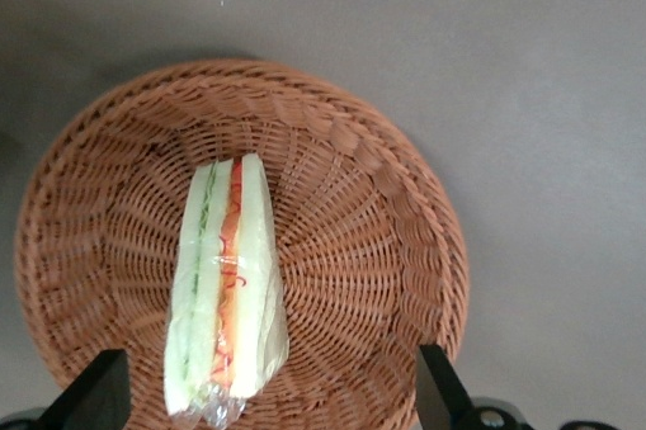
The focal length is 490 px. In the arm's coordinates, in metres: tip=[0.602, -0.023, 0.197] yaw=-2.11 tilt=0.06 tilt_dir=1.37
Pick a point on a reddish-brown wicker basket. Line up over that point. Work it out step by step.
Reddish-brown wicker basket: pixel (363, 194)
Going straight down, the gripper lands at: (337, 217)
Error right in the image ≈ 0.019 m
Error up in the image ≈ 0.016 m
Image right, in the arm's axes = (cos(yaw), sin(yaw)) = (cos(-2.11), sin(-2.11)) = (-0.513, -0.858)
Image up, in the arm's axes = (-sin(yaw), cos(yaw)) = (0.858, -0.513)
Move = error right × image right + error up × image up = 0.019 × (-0.513, -0.858) + 0.016 × (0.858, -0.513) = (0.004, -0.025) m
Goal = tip + move = (0.602, -0.023) + (0.004, -0.025) = (0.606, -0.048) m
Distance to move = √(0.004² + (-0.025)²) = 0.025 m
Already lined up (within 0.02 m)? 0.025 ≥ 0.02, so no
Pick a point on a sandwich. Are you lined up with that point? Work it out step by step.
Sandwich: pixel (227, 283)
Going straight down, the gripper lands at: (337, 217)
Error right in the image ≈ -0.055 m
Error up in the image ≈ -0.018 m
Image right, in the arm's axes = (cos(yaw), sin(yaw)) = (cos(-2.11), sin(-2.11)) = (-0.513, -0.858)
Image up, in the arm's axes = (-sin(yaw), cos(yaw)) = (0.858, -0.513)
Move = error right × image right + error up × image up = -0.055 × (-0.513, -0.858) + (-0.018) × (0.858, -0.513) = (0.013, 0.056) m
Goal = tip + move = (0.602, -0.023) + (0.013, 0.056) = (0.615, 0.033) m
Distance to move = √(0.013² + 0.056²) = 0.057 m
Lined up (within 0.02 m)? 0.057 ≥ 0.02, so no
